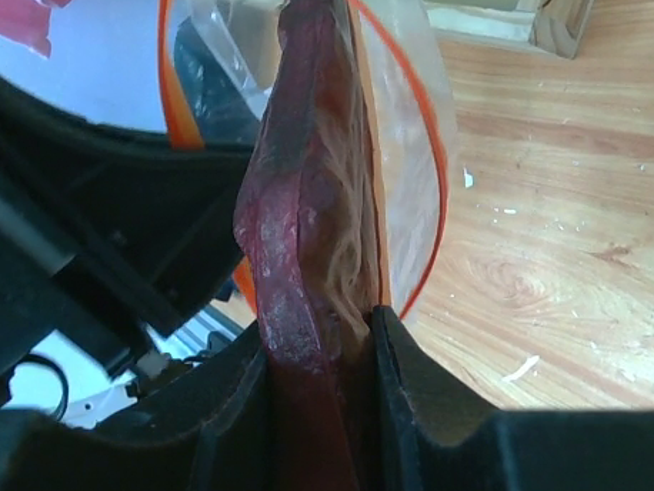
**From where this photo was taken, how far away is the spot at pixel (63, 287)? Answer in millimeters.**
167 mm

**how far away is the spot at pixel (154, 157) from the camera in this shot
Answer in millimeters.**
183 mm

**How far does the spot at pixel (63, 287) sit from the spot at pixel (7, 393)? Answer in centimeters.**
5.6 cm

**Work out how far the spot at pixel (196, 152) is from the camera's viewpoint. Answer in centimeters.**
19.6 cm

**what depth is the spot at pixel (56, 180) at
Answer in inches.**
6.5 in

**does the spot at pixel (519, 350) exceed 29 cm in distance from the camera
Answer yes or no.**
Yes

